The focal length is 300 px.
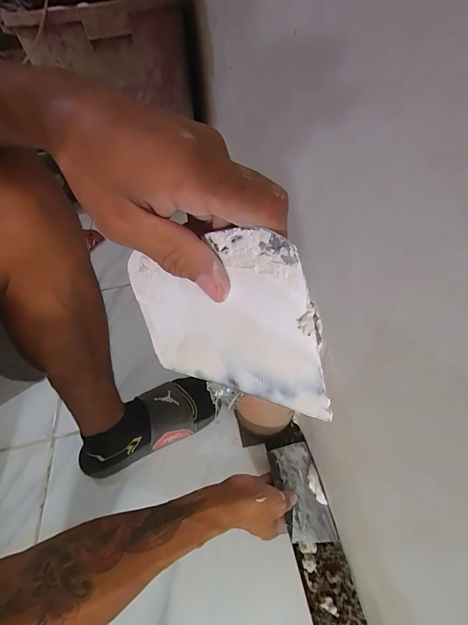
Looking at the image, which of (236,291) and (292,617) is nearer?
(236,291)

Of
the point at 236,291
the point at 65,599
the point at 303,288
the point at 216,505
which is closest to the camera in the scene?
the point at 303,288

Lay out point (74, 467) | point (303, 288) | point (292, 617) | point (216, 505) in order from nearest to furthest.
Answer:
point (303, 288), point (216, 505), point (292, 617), point (74, 467)

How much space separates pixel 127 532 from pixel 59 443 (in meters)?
0.355

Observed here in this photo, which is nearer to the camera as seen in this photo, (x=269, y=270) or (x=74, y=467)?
(x=269, y=270)

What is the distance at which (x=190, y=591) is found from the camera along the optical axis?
1.367 feet

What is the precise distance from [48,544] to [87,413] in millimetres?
172

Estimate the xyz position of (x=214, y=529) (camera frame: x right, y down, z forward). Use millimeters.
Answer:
(-23, 255, 349)

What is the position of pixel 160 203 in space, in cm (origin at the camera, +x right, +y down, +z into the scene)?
(-3.2, -4.7, 12.7)

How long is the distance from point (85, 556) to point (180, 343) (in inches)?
8.96

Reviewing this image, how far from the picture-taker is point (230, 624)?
394 mm

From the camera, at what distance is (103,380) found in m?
0.406

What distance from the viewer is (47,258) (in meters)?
0.263

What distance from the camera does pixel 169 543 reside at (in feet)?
1.026

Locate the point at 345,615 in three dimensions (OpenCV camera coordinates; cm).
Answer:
(15.3, 41.5, 40.6)

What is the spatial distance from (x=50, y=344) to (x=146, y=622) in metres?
0.401

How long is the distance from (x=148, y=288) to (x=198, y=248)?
8.1 centimetres

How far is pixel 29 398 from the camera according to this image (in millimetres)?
605

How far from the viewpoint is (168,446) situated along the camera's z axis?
1.800ft

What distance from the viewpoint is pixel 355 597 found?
0.417 meters

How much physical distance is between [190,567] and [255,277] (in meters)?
0.496

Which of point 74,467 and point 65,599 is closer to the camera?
point 65,599

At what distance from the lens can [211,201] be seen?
120 millimetres
